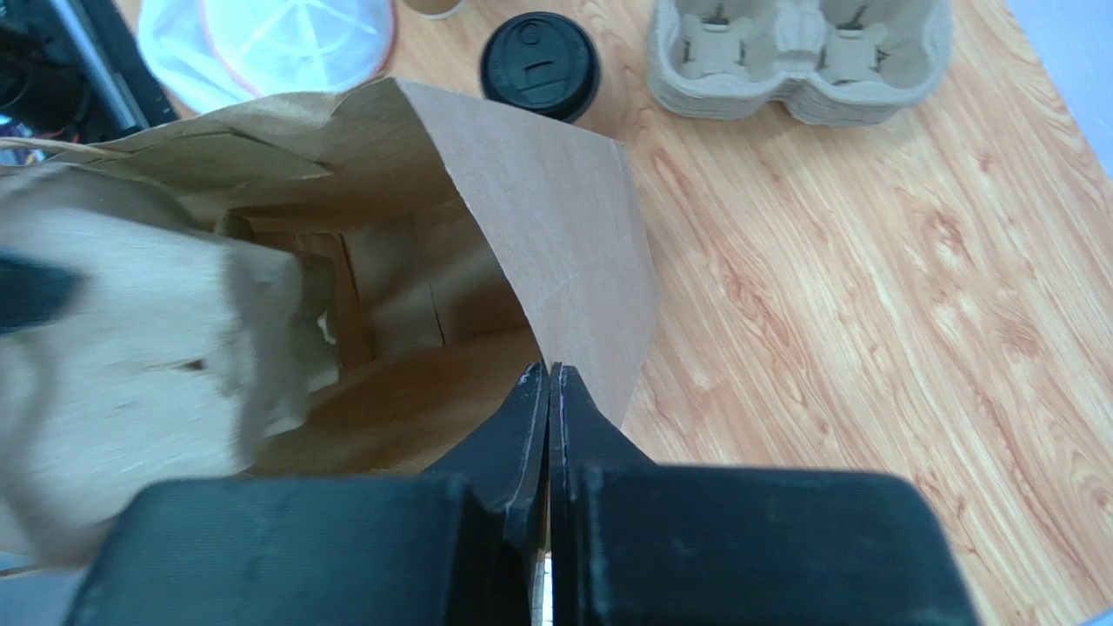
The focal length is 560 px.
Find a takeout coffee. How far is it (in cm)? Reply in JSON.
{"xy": [540, 65], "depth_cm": 40.2}
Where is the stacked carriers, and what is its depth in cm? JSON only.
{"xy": [797, 59], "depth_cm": 42.1}
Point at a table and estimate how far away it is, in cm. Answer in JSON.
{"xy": [849, 326], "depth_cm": 50.1}
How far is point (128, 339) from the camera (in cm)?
13.4
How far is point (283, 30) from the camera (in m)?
0.451
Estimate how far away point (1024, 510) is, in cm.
49.6
